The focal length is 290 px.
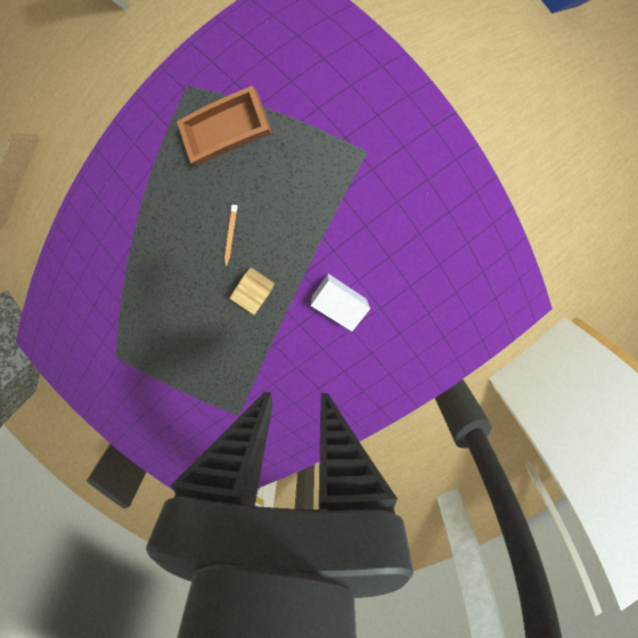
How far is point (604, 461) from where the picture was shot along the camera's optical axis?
64.5 cm

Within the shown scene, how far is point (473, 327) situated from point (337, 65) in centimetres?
45.3

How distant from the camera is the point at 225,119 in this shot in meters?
0.31

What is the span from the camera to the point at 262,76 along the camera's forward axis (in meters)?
0.29

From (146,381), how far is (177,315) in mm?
183

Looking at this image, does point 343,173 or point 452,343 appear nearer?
point 343,173

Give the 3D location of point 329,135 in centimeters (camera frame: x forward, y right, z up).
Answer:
(32.8, 1.4, 24.1)

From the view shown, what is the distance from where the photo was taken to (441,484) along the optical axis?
1.92 m

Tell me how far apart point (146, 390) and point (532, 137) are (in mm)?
1745

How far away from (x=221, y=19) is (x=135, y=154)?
246 mm

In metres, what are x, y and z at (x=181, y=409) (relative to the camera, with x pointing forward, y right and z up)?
(0.527, -0.280, -0.185)

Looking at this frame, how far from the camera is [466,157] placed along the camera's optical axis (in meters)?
0.33

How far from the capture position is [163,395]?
1.685 feet

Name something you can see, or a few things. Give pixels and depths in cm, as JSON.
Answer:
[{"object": "cube", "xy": [252, 291], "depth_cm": 37.7}, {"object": "block", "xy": [340, 302], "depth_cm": 38.8}, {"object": "tray", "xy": [223, 125], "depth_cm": 31.7}, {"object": "pencil", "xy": [230, 234], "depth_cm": 37.7}]

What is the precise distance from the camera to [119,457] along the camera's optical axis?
1.40 metres

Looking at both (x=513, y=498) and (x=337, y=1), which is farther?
(x=513, y=498)

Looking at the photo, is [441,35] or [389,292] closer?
[389,292]

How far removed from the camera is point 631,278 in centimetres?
116.4
